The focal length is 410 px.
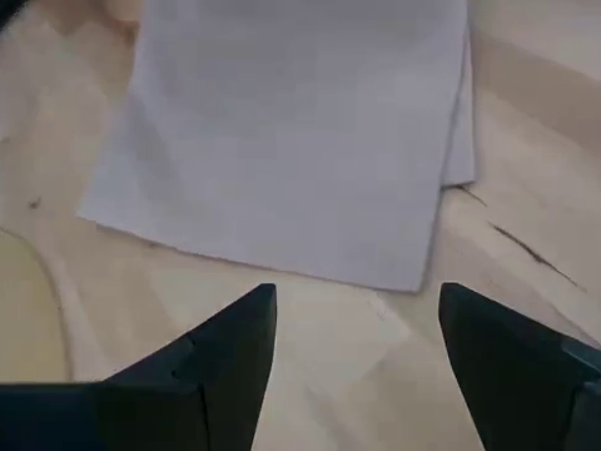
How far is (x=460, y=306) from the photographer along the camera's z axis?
90 mm

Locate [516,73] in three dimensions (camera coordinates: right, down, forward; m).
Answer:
(0.100, -0.070, 0.182)

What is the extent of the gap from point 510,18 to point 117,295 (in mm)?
255

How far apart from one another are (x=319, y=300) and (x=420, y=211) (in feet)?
0.20

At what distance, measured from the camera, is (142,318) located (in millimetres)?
223

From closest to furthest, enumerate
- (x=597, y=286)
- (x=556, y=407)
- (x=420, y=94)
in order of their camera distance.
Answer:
1. (x=556, y=407)
2. (x=597, y=286)
3. (x=420, y=94)

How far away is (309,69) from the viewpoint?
23.7cm

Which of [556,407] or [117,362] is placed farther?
[117,362]

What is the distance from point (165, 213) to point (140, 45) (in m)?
0.16

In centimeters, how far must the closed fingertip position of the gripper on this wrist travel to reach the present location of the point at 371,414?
7.4

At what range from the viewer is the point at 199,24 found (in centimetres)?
30.0

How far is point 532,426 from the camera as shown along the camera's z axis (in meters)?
0.07

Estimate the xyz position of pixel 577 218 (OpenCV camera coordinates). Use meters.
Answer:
(0.107, -0.003, 0.150)

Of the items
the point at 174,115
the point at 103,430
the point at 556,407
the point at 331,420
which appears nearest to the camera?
the point at 103,430

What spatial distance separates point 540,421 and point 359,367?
0.10m

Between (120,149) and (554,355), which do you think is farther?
(120,149)

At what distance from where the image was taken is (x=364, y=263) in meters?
0.18

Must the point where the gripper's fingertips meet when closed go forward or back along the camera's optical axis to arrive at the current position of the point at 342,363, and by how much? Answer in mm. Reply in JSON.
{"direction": "forward", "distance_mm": 60}

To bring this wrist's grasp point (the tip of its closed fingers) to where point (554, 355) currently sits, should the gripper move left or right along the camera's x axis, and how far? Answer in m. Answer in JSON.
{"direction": "right", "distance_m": 0.026}

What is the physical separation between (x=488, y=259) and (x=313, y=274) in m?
0.08

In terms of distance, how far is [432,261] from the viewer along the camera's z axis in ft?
0.55

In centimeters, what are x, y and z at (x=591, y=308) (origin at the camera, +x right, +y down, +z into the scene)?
(10.3, 3.0, 13.8)

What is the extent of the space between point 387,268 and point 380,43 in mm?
129

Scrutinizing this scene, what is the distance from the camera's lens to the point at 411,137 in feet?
0.63

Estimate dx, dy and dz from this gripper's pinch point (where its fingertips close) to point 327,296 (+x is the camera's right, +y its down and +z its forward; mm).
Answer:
(-3, 13, 73)

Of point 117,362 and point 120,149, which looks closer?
point 117,362

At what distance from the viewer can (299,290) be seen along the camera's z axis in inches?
7.44
